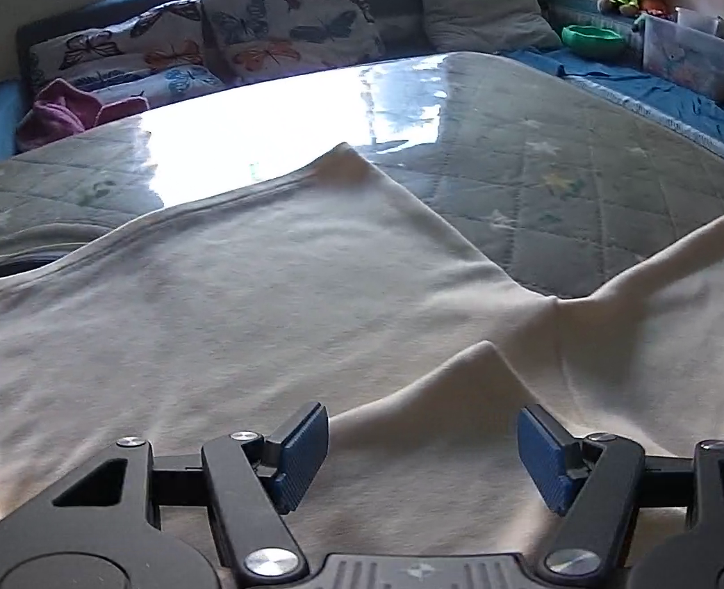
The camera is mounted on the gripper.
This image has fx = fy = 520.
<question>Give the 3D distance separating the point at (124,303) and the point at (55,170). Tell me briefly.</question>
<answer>Just about 23.5 centimeters.</answer>
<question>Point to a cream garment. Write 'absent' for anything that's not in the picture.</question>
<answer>(254,301)</answer>
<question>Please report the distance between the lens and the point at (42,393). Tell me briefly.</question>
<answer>Depth: 20.2 centimeters.</answer>
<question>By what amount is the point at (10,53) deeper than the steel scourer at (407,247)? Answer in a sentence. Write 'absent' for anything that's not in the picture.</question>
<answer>absent</answer>
